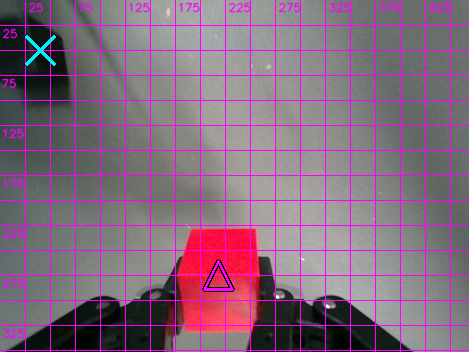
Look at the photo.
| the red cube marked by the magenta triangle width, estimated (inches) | 1.4 |
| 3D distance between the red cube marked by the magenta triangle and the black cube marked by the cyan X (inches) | 7.6 |
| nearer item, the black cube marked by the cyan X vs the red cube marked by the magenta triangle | red cube |
